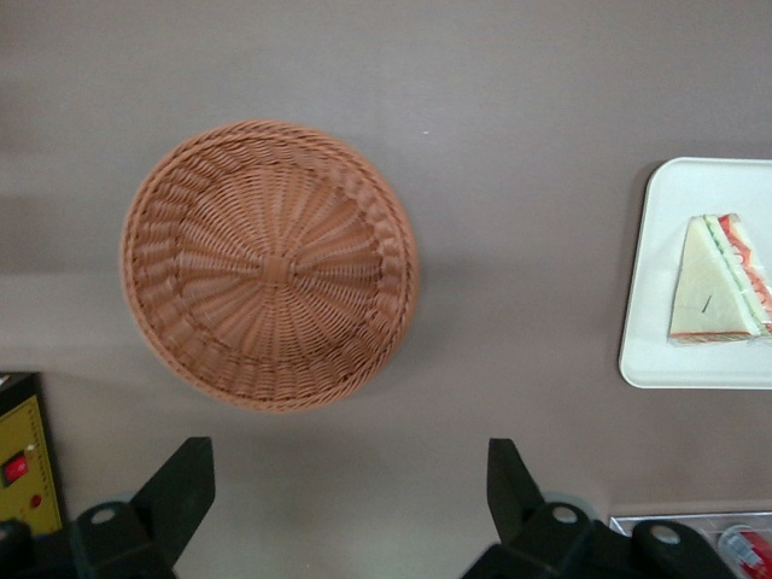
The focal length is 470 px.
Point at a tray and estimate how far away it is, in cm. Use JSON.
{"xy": [676, 363], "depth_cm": 55.5}
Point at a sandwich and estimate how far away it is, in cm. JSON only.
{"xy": [720, 281], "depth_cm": 46.8}
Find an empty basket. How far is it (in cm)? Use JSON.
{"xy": [272, 267], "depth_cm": 49.7}
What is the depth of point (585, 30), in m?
0.465
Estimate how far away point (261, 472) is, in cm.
57.6
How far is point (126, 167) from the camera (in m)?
0.483
